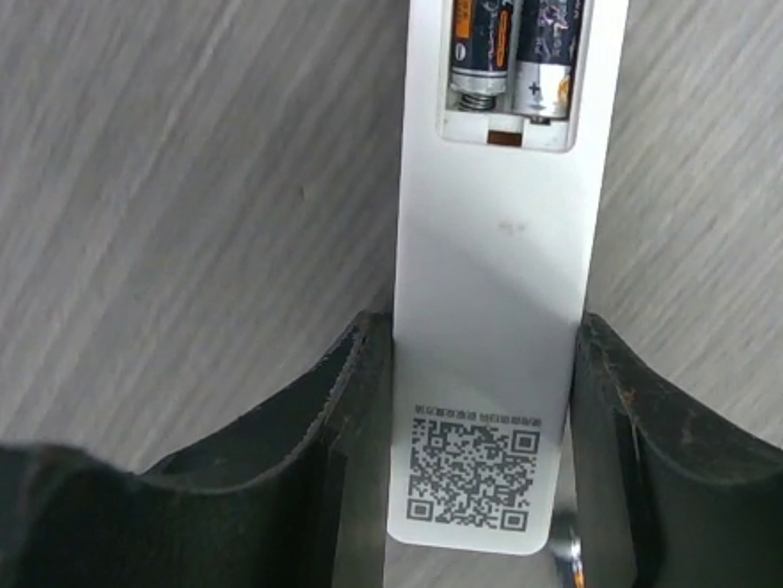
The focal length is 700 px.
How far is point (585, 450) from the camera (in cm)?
11.4
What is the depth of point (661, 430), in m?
0.08
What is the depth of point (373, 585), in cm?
10.6
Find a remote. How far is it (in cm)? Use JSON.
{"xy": [494, 240], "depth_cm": 12.3}
